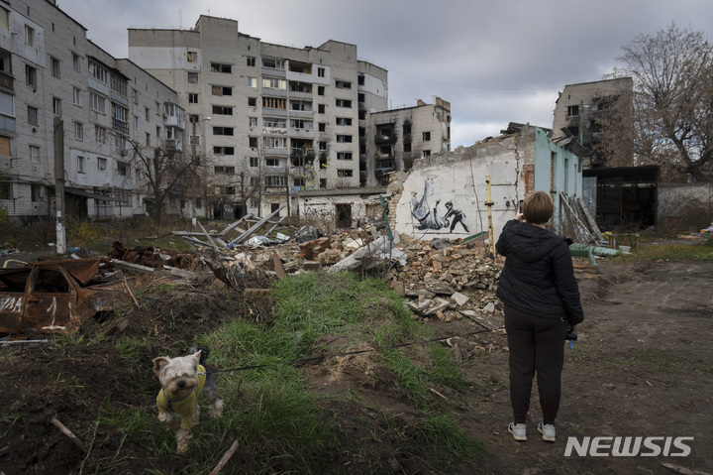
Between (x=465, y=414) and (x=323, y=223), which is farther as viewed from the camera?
(x=323, y=223)

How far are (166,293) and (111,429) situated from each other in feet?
11.2

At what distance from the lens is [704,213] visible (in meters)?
21.9

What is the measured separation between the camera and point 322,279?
22.7 ft

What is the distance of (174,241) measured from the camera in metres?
19.9

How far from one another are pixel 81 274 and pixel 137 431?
4397 millimetres

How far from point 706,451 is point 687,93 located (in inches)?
1186

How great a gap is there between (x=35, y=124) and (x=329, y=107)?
115ft

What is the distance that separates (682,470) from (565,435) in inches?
29.4

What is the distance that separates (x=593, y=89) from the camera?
147ft

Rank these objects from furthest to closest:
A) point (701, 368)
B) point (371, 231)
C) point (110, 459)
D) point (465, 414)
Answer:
1. point (371, 231)
2. point (701, 368)
3. point (465, 414)
4. point (110, 459)

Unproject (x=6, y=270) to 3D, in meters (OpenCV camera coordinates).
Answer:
(-5.11, 0.48, 5.68)

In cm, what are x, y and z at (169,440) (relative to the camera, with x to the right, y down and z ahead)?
(-117, 127, 244)

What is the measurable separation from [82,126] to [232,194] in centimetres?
1628

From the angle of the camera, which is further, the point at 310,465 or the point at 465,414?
the point at 465,414

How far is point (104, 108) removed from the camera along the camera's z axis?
32500 millimetres

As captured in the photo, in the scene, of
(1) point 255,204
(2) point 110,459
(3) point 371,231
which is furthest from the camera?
(1) point 255,204

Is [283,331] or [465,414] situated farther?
[283,331]

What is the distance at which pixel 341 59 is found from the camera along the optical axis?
2142 inches

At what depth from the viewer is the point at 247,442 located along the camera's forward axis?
2490 millimetres

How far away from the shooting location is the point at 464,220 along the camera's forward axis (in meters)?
13.7

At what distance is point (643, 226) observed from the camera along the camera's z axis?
76.7 feet

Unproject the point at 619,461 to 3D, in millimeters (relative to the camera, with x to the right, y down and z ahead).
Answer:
(1912, 1628, 2832)
